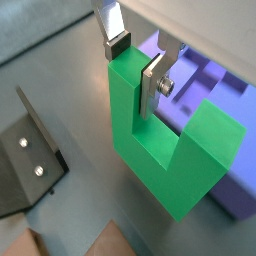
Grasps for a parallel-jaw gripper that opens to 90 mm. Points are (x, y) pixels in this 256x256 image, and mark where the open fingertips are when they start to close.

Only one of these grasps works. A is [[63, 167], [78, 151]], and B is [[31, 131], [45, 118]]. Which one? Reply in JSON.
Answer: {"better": "B", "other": "finger_hits_object"}

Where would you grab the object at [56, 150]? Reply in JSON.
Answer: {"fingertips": [[34, 139], [51, 125]]}

